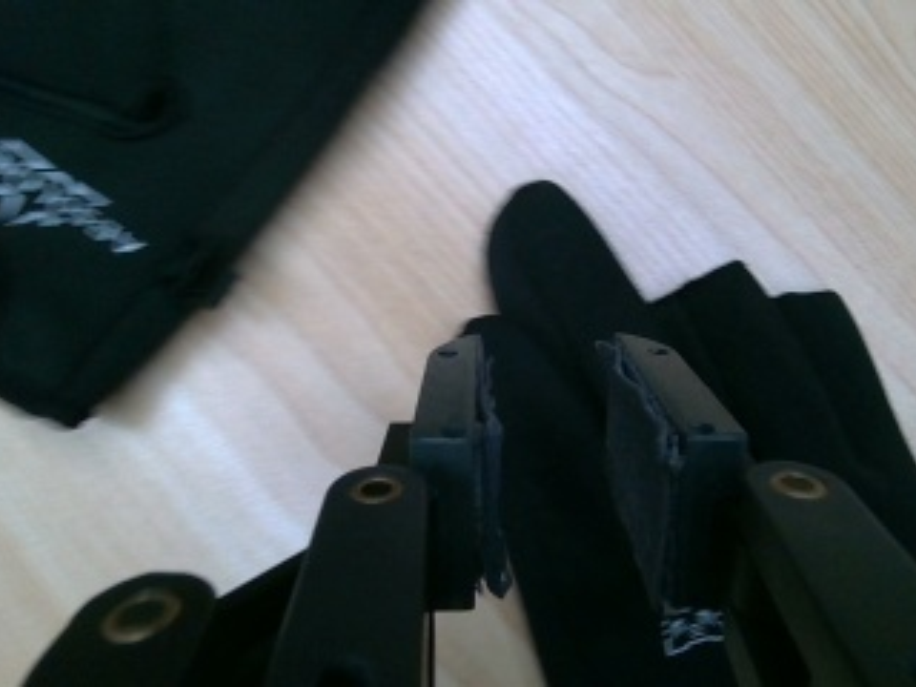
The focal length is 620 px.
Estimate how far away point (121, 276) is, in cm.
13.9
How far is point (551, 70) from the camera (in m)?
0.156
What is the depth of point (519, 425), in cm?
13.3
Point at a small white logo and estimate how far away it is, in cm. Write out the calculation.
Pixel: (47, 198)
Edges: (10, 226), (51, 164)
Size in the image = √((51 − 10)² + (226 − 164)²) = 74 px
Real size ≈ 1.7 cm
Depth = focal length × real size / size in the image = 620 × 1.7 / 74 = 14.2 cm
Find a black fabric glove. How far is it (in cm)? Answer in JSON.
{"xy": [113, 124], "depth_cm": 14.1}
